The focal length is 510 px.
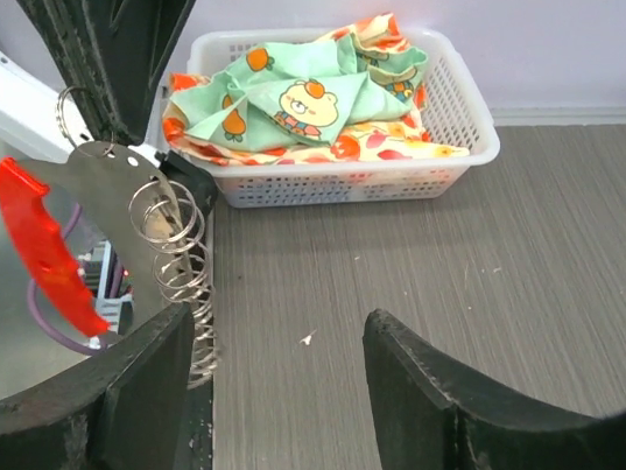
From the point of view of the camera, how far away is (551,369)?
539 mm

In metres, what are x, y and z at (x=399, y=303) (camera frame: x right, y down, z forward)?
(0.096, 0.078, 0.570)

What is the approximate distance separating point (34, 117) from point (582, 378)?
58.3cm

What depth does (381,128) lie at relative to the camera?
666 millimetres

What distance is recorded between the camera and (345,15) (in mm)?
684

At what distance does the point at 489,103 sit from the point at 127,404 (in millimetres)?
846

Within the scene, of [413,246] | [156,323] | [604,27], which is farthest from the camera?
[604,27]

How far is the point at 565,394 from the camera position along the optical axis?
0.523m

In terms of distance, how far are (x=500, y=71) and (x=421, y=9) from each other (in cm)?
17.6

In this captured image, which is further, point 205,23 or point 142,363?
point 205,23

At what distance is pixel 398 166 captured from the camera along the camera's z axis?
1.841 feet

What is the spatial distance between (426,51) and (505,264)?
1.016 feet

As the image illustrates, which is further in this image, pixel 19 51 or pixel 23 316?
pixel 19 51

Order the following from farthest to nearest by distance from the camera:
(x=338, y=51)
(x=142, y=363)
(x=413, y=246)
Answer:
1. (x=338, y=51)
2. (x=413, y=246)
3. (x=142, y=363)

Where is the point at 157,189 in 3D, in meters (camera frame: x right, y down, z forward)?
(-0.056, -0.016, 0.180)

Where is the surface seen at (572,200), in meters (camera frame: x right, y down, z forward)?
(0.341, -0.045, 0.682)

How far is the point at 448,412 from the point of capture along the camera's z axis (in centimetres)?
7.3

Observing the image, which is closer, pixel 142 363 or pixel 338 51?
pixel 142 363

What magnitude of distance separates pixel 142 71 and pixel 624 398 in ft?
1.849

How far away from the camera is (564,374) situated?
1.761ft

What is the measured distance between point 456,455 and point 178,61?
0.729 m

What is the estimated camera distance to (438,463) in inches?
3.02

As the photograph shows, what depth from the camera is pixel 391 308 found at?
1.854ft
